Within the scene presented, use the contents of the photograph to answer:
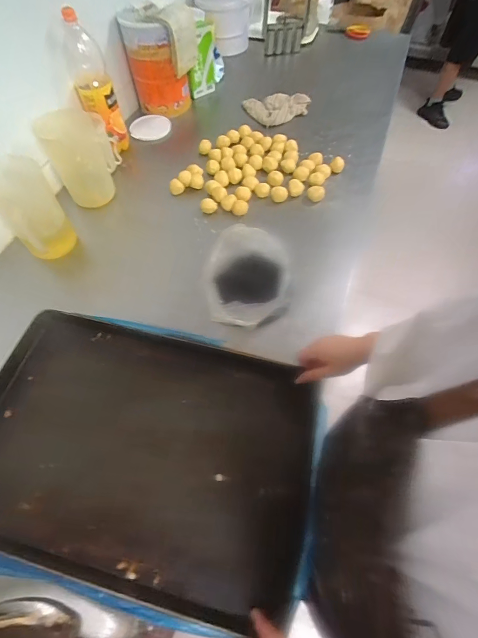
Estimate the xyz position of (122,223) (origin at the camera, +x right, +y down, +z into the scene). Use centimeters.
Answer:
(-34.8, -28.7, 99.4)

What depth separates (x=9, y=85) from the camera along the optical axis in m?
0.80

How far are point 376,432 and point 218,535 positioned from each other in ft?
1.17

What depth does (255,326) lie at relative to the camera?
680 millimetres

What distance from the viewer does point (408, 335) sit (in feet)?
1.18

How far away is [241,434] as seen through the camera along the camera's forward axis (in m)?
0.60

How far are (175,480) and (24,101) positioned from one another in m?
0.96

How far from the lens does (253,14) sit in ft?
4.38

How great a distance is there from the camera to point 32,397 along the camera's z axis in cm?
62.7

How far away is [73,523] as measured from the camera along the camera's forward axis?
52.8 centimetres

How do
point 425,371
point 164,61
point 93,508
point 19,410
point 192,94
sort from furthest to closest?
point 192,94, point 164,61, point 19,410, point 93,508, point 425,371

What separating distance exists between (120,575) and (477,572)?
0.49 meters

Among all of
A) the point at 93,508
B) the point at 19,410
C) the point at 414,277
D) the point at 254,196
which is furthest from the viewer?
the point at 414,277

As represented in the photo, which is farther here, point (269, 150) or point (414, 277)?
point (414, 277)

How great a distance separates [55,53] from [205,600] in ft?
3.95

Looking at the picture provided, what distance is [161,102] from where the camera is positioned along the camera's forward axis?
1.11m

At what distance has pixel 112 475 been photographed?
0.57 metres

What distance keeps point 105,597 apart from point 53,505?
6.39 inches

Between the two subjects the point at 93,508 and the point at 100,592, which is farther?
the point at 93,508

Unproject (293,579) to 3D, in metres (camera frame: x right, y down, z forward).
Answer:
(0.080, 0.383, 0.489)

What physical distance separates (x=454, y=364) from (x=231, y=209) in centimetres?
68.9

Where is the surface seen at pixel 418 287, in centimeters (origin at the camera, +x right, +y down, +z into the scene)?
(72.3, -12.5, 133.9)

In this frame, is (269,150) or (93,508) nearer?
(93,508)
